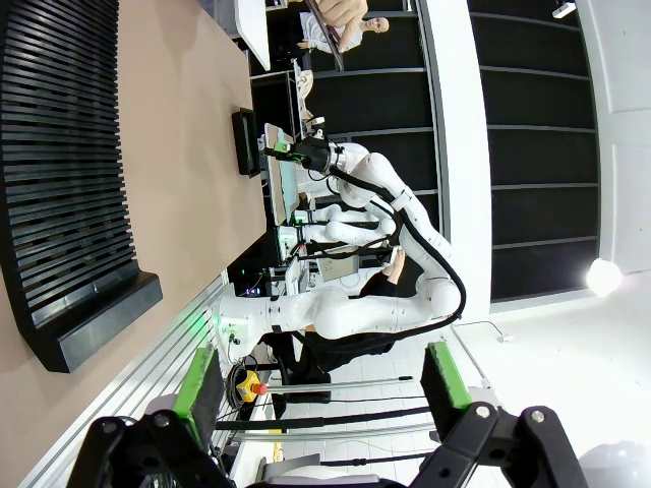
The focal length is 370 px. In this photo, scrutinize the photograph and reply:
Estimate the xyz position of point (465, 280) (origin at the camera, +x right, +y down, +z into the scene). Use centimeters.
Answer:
(203.6, 44.3, 508.1)

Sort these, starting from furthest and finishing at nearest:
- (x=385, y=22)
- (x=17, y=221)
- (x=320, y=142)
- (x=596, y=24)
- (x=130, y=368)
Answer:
(x=596, y=24)
(x=385, y=22)
(x=320, y=142)
(x=130, y=368)
(x=17, y=221)

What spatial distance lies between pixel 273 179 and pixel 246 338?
1.218m

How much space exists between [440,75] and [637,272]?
13.401ft

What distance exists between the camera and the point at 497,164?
4824 millimetres

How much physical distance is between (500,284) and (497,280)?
9.2 cm

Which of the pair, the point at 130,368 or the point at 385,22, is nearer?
the point at 130,368

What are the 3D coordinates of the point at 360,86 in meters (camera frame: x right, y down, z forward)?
(0.486, -2.226, 4.699)

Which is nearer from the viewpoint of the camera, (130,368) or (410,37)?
(130,368)

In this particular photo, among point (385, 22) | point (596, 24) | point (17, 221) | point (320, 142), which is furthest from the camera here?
point (596, 24)

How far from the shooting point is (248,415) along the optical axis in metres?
1.103

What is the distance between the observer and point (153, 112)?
465 mm

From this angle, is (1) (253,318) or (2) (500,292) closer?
(1) (253,318)

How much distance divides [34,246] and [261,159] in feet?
5.880

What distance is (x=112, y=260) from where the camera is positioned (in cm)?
32.4

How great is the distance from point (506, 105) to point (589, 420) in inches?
165.81

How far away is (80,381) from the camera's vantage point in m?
0.274

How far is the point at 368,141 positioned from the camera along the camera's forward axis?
4.914 metres

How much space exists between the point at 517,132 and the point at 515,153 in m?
0.305

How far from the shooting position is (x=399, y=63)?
15.016ft

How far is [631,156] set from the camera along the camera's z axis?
153.26 inches

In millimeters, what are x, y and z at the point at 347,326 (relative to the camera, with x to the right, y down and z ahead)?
(61, 213, 998)

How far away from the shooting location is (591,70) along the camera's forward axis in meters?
4.277
